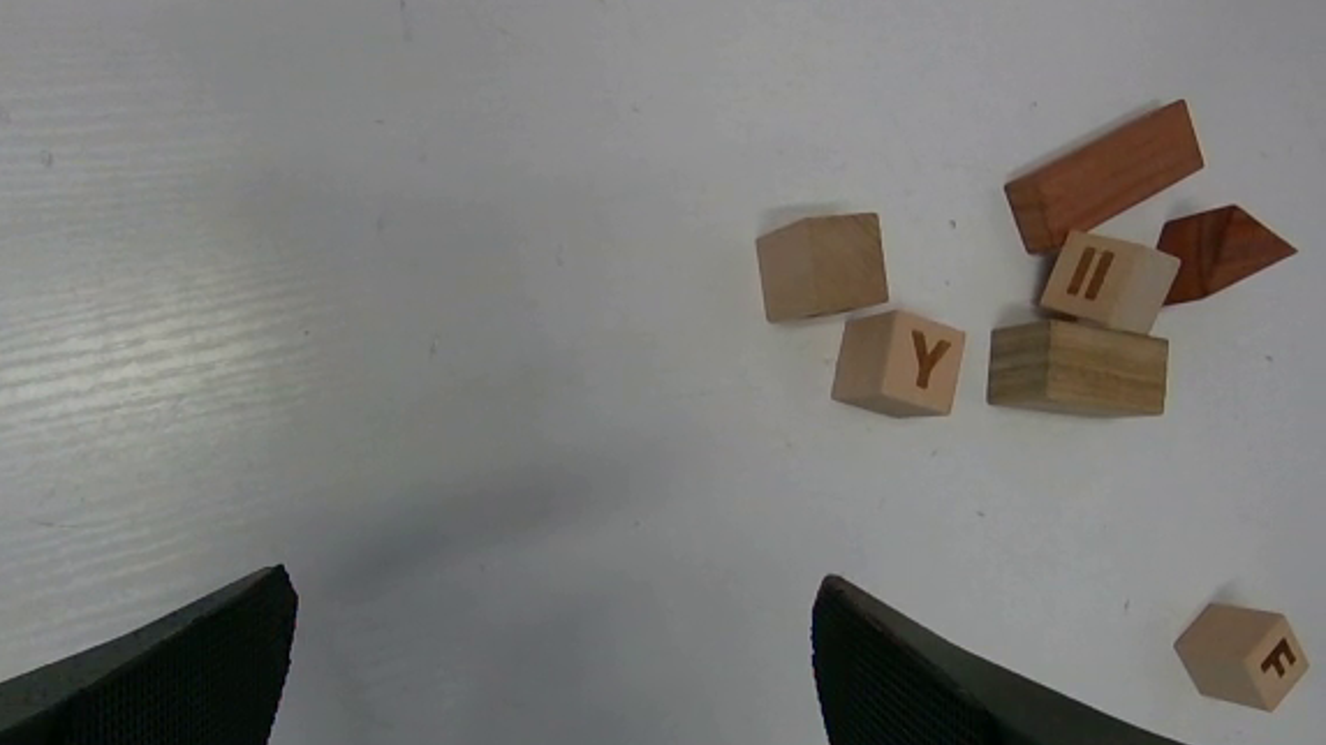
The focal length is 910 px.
**Question:** Give the pixel coordinates of the wedge.
**Answer:** [1225, 251]

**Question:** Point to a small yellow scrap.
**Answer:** I can't see the small yellow scrap here.

**Question:** reddish-brown bar visible? True or false?
**Answer:** true

**Question:** Where in the image do you see a barred cube, and how far from the camera (in inches)?
**Answer:** [1109, 281], 13.1 inches

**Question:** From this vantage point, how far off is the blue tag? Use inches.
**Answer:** I don't see any blue tag in this image.

